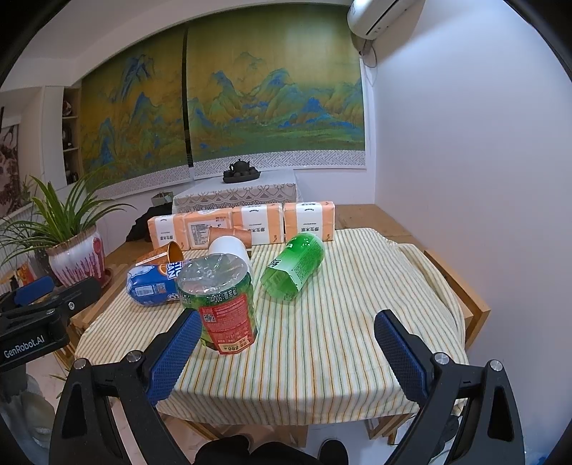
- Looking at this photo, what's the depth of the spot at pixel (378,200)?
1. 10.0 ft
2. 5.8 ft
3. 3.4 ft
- 2
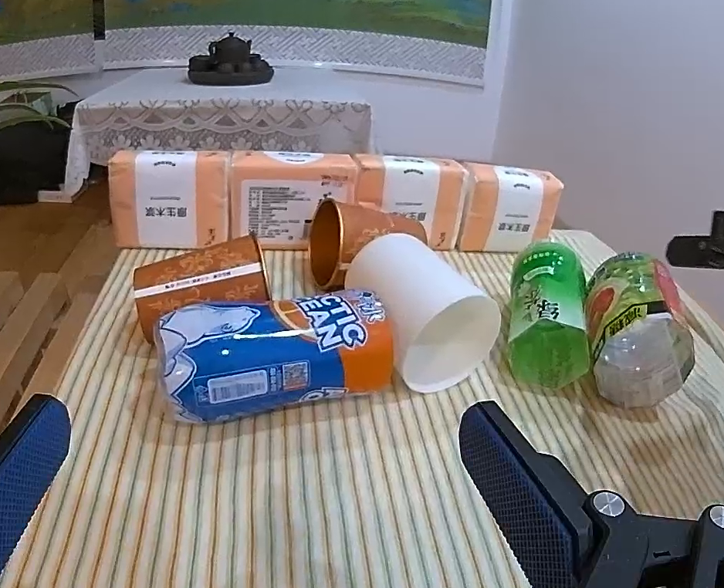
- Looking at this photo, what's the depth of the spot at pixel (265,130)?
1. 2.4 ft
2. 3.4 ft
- 2
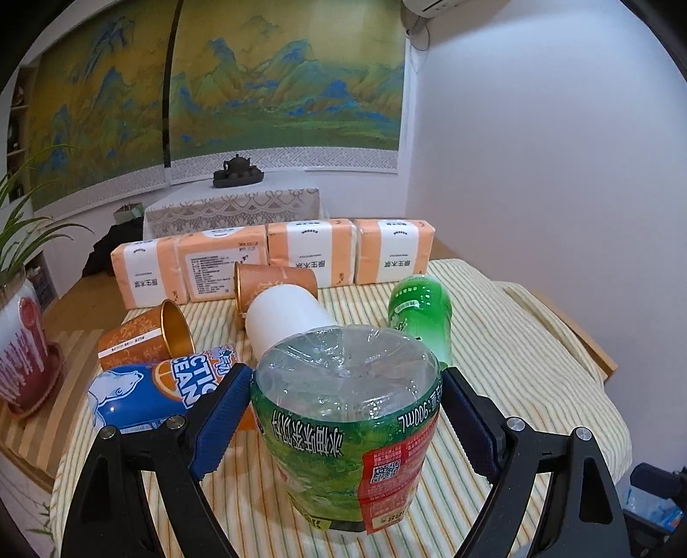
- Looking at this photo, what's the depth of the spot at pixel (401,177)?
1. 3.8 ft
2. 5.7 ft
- 2
